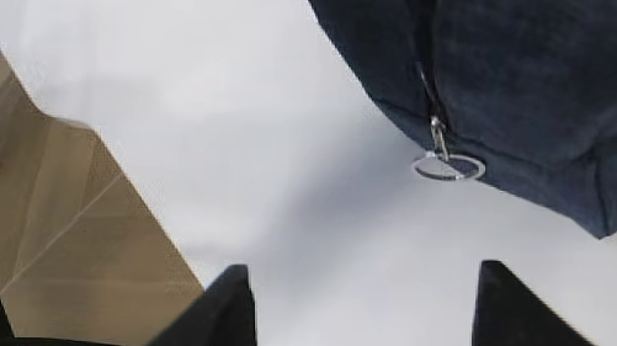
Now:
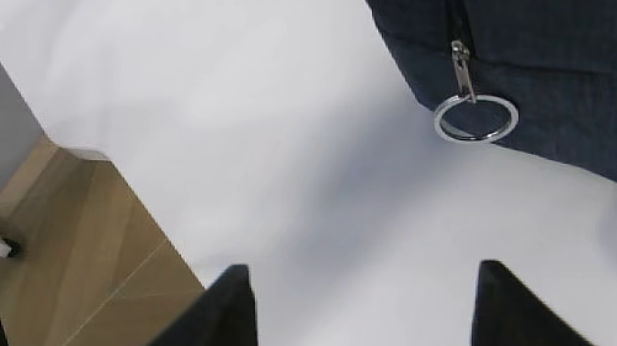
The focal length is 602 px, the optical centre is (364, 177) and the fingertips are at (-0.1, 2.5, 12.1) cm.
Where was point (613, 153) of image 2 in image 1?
[565, 206]
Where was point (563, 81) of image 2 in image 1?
[524, 165]
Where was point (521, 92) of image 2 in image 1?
[488, 159]
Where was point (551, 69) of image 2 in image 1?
[514, 157]
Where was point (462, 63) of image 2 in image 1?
[438, 132]
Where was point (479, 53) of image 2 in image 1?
[454, 130]
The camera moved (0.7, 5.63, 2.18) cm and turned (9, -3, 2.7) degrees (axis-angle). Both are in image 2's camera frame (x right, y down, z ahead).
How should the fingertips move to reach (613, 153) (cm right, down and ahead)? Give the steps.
Match in image 1: (565, 206)
Lens distortion: small
Corrected for the turn = (565, 206) rotated by (-9, 3, -2.7) degrees = (608, 293)
Shift in y = 293 - 153 = 140 px
Pixels from centre = 293 - 177 = 116 px
Depth = (focal length × move down - pixels from centre × move ahead) / shift = (602 × 5.63 - 116 × 2.18) / 140 = (3389.26 - 252.88) / 140 = 3136.38 / 140 = 22.4 cm
Right of the camera = (x - centre x) × depth / focal length = (613 - 364) × 22.4 / 602 = 9.3 cm
Down from the camera = (y - centre y) × depth / focal length = (153 - 177) × 22.4 / 602 = -0.9 cm
From the fingertips = (right, down, depth) - fingertips = (9.3, -0.9, 22.4) - (-0.1, 2.5, 12.1) = (9.4, -3.4, 10.3) cm
Between the fingers? no
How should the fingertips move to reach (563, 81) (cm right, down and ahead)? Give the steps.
Match in image 1: (524, 165)
Lens distortion: small
Corrected for the turn = (524, 165) rotated by (-9, 3, -2.7) degrees = (561, 252)
Shift in y = 252 - 81 = 171 px
Pixels from centre = 252 - 177 = 75 px
Depth = (focal length × move down - pixels from centre × move ahead) / shift = (602 × 5.63 - 75 × 2.18) / 171 = (3389.26 - 163.5) / 171 = 3225.76 / 171 = 18.9 cm
Right of the camera = (x - centre x) × depth / focal length = (563 - 364) × 18.9 / 602 = 6.2 cm
Down from the camera = (y - centre y) × depth / focal length = (81 - 177) × 18.9 / 602 = -3.0 cm
From the fingertips = (right, down, depth) - fingertips = (6.2, -3.0, 18.9) - (-0.1, 2.5, 12.1) = (6.3, -5.5, 6.8) cm
Between the fingers? no
